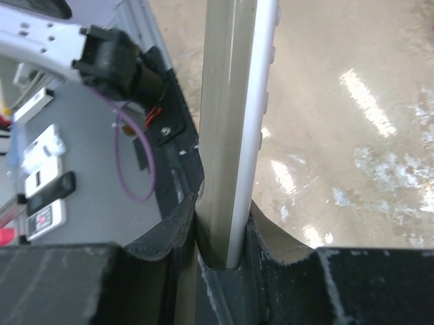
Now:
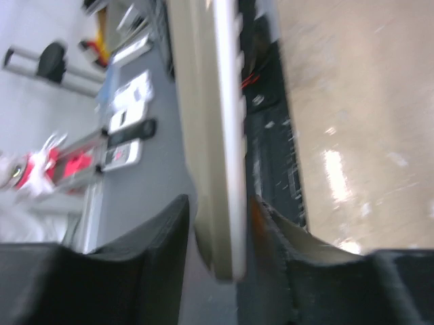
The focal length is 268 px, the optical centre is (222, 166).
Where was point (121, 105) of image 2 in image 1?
[33, 165]
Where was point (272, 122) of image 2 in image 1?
[185, 149]
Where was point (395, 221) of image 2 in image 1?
[309, 216]
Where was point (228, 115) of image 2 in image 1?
moved
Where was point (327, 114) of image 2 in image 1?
hidden
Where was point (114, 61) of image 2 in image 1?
[17, 118]
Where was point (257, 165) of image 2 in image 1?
[180, 196]
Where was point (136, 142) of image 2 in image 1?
[57, 200]
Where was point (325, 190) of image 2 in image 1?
hidden
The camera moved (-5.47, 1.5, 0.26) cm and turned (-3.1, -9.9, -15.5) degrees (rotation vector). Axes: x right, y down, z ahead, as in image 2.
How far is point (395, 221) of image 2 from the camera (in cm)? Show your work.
Same point in image 1: (309, 216)
Lens distortion: small
Corrected for the turn = (309, 216) rotated by (3.1, 9.9, 15.5) degrees = (346, 233)
Parallax in x = 346 - 395 = -49 px
Pixels from centre = 346 - 222 = 124 px
Depth = (focal length * move right - pixels from centre * move ahead) / parallax = (268 * (-5.47) - 124 * 0.26) / (-49) = (-1465.96 - 32.24) / (-49) = -1498.2 / (-49) = 30.6 cm
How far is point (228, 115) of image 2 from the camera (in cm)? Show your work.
Same point in image 1: it moved, so can't triangulate
Estimated depth ~ 10.4 cm
